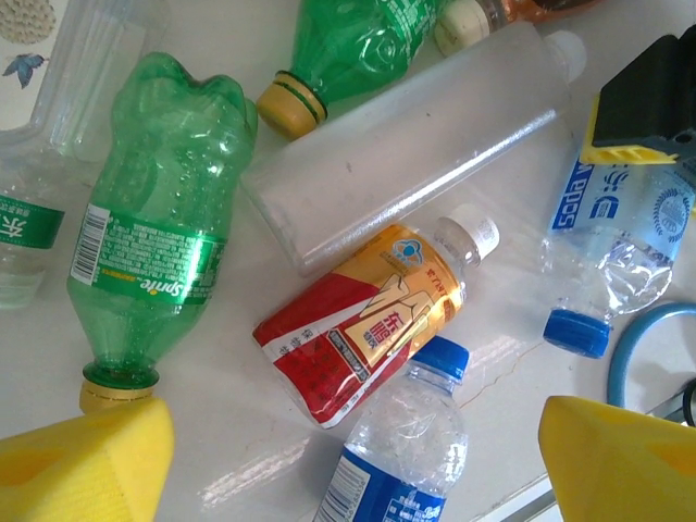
Input: Which of the blue cap seen at (581, 334) and the yellow-and-red labelled bottle seen at (342, 337) is the closer one to the gripper's fingertips?
Output: The yellow-and-red labelled bottle
Input: What vertical direction in the picture is the blue-capped bottle seen at (614, 236) from the yellow-and-red labelled bottle seen at (342, 337), up or down?
Output: Up
Input: From the viewpoint of the camera, is the yellow-and-red labelled bottle seen at (342, 337) to the right or left of the blue-capped bottle seen at (614, 236)?
Output: Left
Input: Suppose the gripper extends 30 cm forward. Do the fingertips end up short of the point level with the blue-capped bottle seen at (614, 236)?
Output: No
